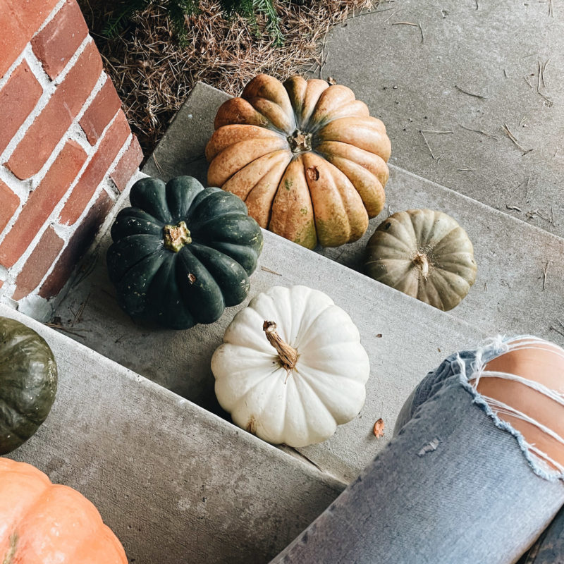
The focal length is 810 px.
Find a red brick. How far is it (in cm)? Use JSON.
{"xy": [56, 115], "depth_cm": 100.9}
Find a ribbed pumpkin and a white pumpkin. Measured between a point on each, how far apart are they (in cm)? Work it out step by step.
Ribbed pumpkin: at (302, 158), depth ~ 128.4 cm
White pumpkin: at (290, 367), depth ~ 106.2 cm
Difference in the image plane ~ 31.0 cm
Depth difference = 128.4 - 106.2 = 22.2 cm
Straight-line distance = sqrt(difference in the image plane**2 + depth difference**2) = sqrt(31.0**2 + 22.2**2) = 38.1 cm
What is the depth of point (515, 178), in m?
1.60
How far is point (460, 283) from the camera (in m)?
1.35
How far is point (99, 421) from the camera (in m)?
0.97
